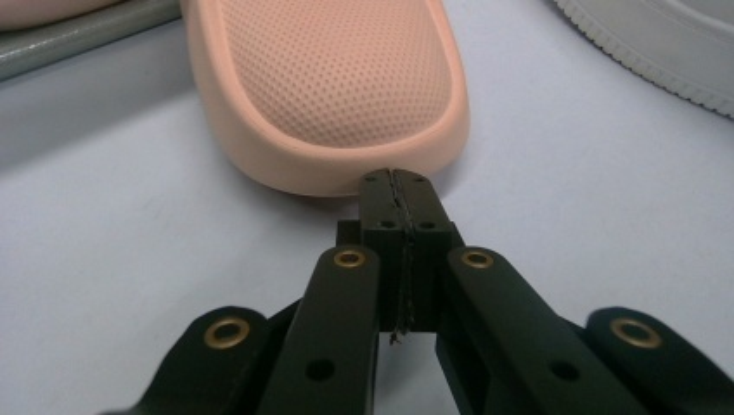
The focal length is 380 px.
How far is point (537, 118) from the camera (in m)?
0.153
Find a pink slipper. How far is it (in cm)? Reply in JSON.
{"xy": [334, 78], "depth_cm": 11.0}
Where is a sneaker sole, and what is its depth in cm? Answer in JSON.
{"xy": [658, 42], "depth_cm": 15.5}
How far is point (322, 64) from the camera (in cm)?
11.1
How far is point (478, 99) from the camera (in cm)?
15.4
